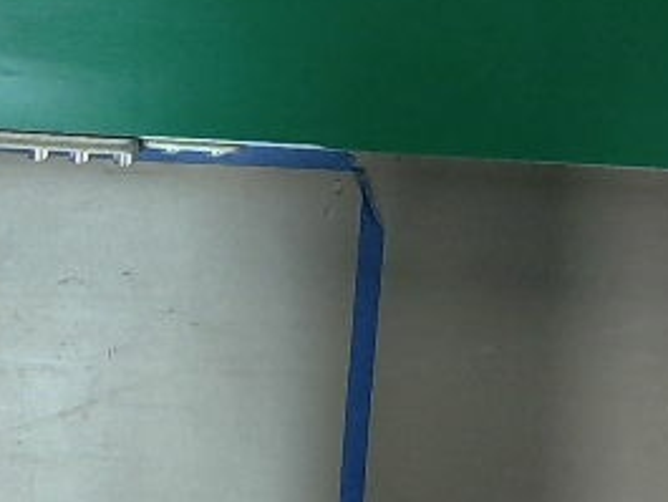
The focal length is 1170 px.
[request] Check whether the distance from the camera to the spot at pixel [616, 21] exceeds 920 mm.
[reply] no
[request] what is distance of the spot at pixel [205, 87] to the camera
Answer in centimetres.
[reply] 38.0 cm or so.
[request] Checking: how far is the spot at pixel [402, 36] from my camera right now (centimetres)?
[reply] That's 38.1 cm.
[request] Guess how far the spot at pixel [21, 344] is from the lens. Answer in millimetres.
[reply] The spot at pixel [21, 344] sits about 461 mm away.
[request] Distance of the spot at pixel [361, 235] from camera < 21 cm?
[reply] no
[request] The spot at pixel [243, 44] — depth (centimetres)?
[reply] The camera is 37.8 cm from the spot at pixel [243, 44].
